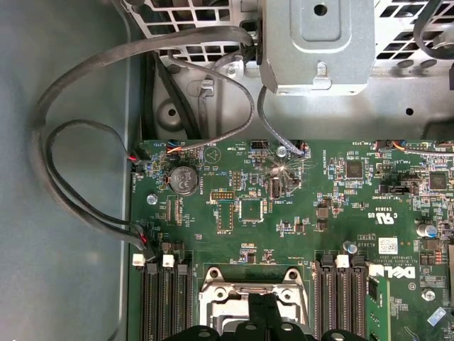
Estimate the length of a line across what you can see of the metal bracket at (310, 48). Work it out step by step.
Real span ≈ 4.9 cm
Edge pixels: (262, 48), (374, 48)
Span in the image = 374 - 262 = 112 px
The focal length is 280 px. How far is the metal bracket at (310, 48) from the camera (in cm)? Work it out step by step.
Distance = focal length · real span / span in the image = 280 · 4.9 / 112 = 12.2 cm
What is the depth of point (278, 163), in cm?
20.1
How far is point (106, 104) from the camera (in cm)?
17.0
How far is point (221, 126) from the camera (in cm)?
22.1
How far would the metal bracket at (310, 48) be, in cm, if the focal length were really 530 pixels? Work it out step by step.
Distance = focal length · real span / span in the image = 530 · 4.9 / 112 = 23.2 cm
